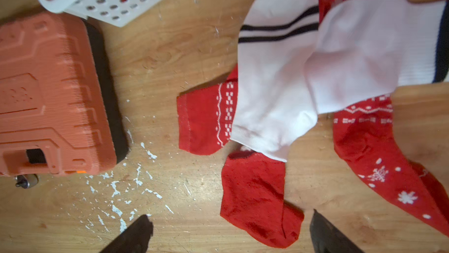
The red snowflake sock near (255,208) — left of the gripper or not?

No

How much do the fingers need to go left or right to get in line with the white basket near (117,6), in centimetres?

left: 13.1

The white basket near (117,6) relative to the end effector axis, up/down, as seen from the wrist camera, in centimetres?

up: 11.9

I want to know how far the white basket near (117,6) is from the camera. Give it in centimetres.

18.7

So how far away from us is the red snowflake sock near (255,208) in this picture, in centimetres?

22.5

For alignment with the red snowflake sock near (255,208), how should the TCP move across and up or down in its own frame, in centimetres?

right: 3.1, down: 10.2

